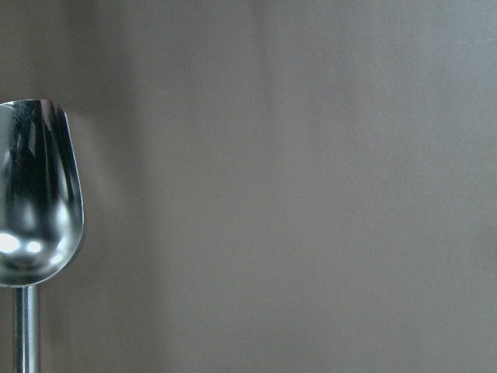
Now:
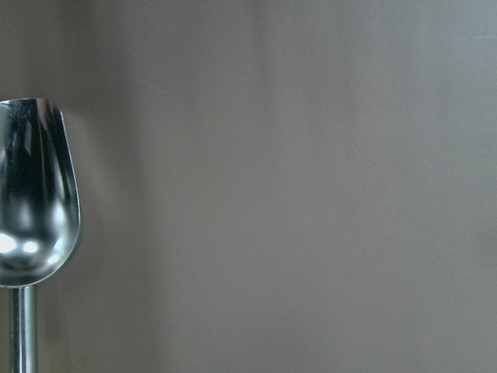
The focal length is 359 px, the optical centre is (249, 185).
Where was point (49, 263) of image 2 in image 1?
[52, 262]
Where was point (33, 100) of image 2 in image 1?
[38, 101]
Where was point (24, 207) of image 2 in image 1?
[28, 207]
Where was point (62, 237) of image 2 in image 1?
[65, 237]
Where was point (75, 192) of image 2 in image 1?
[79, 192]
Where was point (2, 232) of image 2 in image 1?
[6, 232]
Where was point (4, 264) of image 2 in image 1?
[7, 264]
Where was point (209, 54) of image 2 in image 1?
[212, 56]
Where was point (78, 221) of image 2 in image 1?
[82, 221]
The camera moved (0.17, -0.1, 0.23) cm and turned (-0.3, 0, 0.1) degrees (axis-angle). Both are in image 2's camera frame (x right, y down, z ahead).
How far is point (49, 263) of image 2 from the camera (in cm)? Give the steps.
Same point in image 1: (52, 262)
Lens distortion: small
Corrected for the turn = (52, 262) rotated by (0.3, 0, -0.1) degrees = (52, 260)
Disparity in x = 52 - 49 = 3 px, too small to triangulate
Depth by eye ≈ 28.1 cm
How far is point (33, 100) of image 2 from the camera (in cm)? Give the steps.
Same point in image 1: (38, 101)
Lens distortion: small
Corrected for the turn = (38, 101) rotated by (0.3, 0, -0.1) degrees = (38, 99)
Disparity in x = 38 - 33 = 5 px, too small to triangulate
Depth by eye ≈ 28.6 cm
